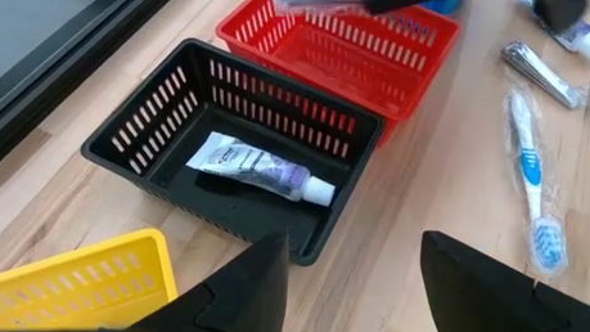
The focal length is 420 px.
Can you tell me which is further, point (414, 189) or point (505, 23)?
point (505, 23)

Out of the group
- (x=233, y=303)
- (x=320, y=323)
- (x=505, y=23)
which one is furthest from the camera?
(x=505, y=23)

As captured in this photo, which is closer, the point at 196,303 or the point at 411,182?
the point at 196,303

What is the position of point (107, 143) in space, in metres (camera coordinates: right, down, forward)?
(-0.115, -0.014, 0.262)

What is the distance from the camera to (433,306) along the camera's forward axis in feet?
0.311

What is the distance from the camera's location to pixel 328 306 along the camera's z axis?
255 mm

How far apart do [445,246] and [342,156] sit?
0.211 metres

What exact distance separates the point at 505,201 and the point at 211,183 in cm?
21.3

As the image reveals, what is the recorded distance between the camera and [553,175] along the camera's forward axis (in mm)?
306

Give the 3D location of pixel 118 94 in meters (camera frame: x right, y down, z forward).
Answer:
(-0.140, -0.057, 0.343)

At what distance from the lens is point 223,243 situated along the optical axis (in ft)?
0.908

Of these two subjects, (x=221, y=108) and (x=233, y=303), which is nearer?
(x=233, y=303)

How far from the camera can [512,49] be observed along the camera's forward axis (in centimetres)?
36.3

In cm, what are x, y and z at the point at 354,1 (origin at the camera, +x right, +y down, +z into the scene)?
(3.7, -10.3, 26.2)

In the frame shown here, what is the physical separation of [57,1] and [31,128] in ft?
5.517

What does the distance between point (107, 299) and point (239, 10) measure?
0.212 meters

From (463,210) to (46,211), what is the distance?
0.287 meters

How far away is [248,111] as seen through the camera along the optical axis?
12.45 inches

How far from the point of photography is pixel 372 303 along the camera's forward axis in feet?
0.839

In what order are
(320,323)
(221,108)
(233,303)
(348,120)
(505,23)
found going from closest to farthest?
(233,303) < (320,323) < (348,120) < (221,108) < (505,23)

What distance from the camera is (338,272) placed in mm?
266

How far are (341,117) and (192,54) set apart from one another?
0.116m

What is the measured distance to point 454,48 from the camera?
37.8cm
